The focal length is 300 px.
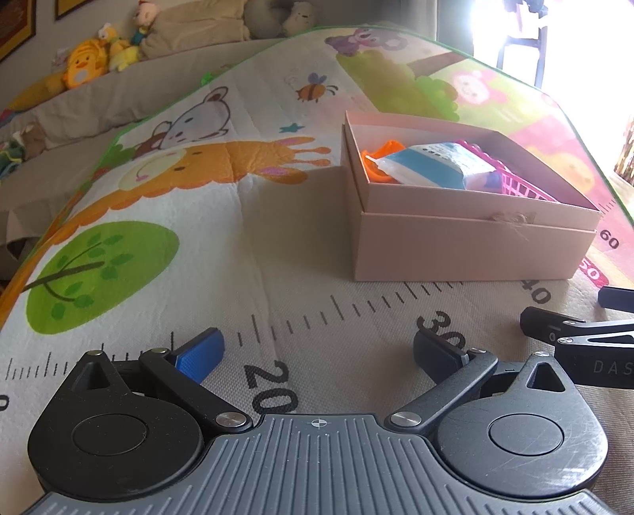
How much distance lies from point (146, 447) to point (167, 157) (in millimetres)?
440

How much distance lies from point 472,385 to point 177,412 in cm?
7.8

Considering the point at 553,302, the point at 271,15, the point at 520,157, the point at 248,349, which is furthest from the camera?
the point at 271,15

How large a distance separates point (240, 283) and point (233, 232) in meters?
0.061

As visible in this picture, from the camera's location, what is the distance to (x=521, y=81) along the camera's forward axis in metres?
0.400

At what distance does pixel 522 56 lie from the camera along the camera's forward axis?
1804 mm

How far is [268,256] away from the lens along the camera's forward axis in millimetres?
210

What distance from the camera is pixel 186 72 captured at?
92.4cm

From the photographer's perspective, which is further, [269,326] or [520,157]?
[520,157]

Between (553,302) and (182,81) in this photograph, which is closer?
(553,302)

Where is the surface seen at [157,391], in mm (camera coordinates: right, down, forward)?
(-51, 41, 77)

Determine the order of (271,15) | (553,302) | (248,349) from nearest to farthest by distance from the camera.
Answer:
(248,349), (553,302), (271,15)

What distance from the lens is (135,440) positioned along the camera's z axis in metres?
0.046

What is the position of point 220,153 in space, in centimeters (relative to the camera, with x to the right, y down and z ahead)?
(-13.7, -15.1, 38.2)

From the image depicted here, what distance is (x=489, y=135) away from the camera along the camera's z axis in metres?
0.292

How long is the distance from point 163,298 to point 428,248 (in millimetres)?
173

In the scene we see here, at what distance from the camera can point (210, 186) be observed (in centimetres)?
29.5

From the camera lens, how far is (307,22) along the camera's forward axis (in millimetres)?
938

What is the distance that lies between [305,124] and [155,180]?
0.935 ft

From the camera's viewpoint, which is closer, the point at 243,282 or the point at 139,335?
the point at 139,335

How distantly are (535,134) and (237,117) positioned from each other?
0.568 metres

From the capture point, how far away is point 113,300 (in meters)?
0.172

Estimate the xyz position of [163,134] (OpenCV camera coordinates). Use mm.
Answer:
(-361, -299, 580)
